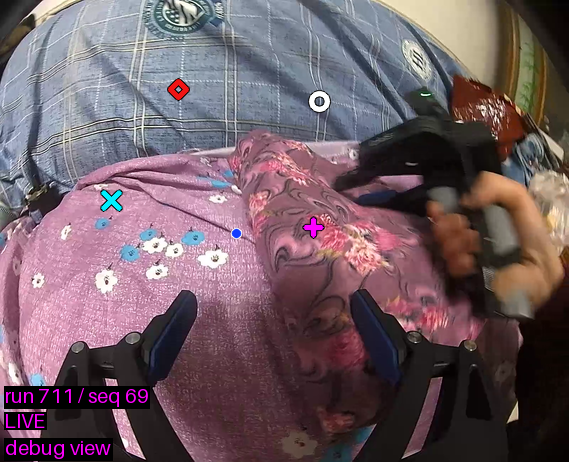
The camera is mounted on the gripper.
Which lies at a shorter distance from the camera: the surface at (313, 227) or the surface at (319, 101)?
The closer one is the surface at (313, 227).
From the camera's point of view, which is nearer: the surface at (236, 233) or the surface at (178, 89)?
That's the surface at (236, 233).
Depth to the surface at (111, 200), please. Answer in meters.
Estimated at 0.224m.
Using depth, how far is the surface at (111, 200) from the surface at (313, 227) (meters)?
Around 0.252m.
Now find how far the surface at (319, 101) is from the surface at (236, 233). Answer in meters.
approx 0.272m
